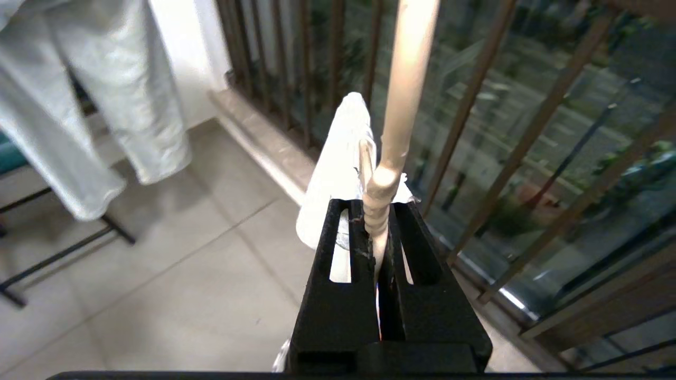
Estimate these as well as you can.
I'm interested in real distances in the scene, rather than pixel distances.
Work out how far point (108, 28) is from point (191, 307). 94cm
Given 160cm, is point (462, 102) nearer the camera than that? yes
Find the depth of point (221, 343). 120cm
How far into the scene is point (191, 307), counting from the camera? 128cm
